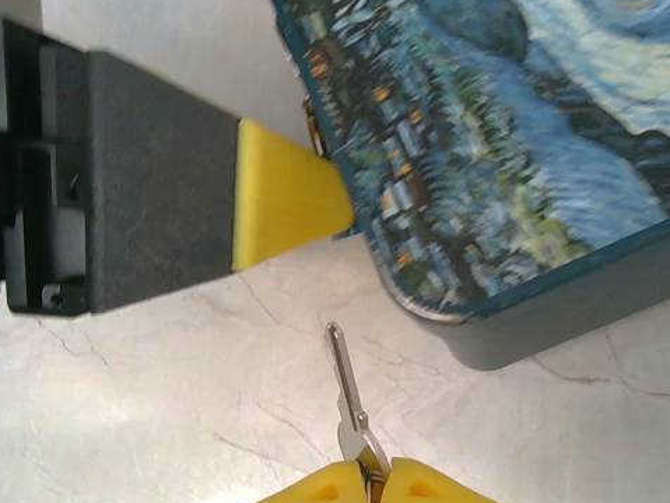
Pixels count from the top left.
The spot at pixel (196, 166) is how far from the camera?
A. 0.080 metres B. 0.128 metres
B. 0.128 metres
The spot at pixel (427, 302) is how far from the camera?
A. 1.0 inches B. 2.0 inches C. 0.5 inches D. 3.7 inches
D. 3.7 inches
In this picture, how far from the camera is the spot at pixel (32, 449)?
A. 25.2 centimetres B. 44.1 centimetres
A. 25.2 centimetres
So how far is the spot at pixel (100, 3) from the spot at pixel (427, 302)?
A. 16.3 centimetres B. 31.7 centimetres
B. 31.7 centimetres
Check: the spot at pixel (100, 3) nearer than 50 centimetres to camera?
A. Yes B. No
A. Yes
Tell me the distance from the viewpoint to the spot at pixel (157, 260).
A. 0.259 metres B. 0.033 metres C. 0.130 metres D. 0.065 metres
C. 0.130 metres
